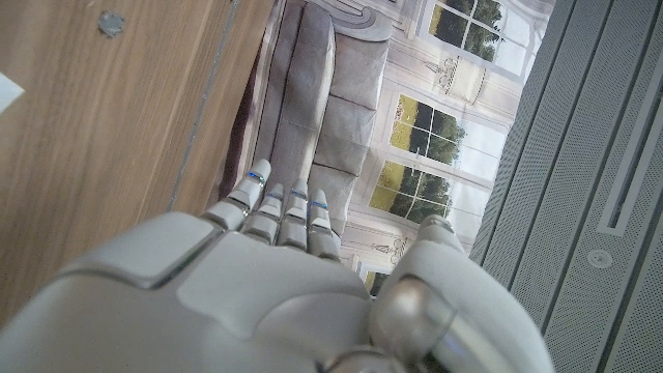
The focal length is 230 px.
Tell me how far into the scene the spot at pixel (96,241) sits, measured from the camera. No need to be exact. I'd say 22 cm.
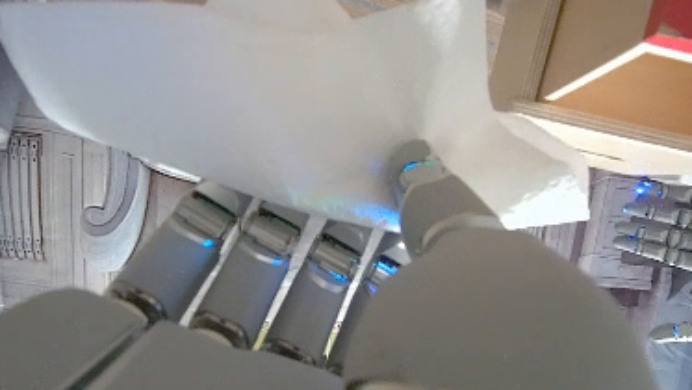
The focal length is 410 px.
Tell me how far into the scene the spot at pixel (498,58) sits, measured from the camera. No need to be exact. I'd say 33 cm.
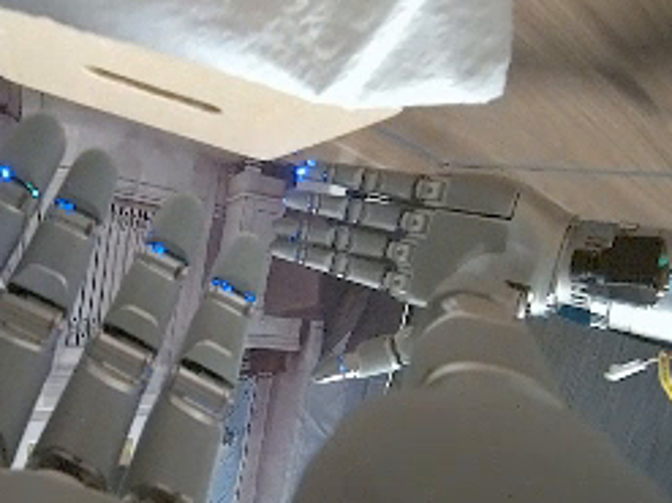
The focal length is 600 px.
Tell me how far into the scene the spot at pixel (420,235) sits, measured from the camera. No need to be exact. I'd say 46 cm.
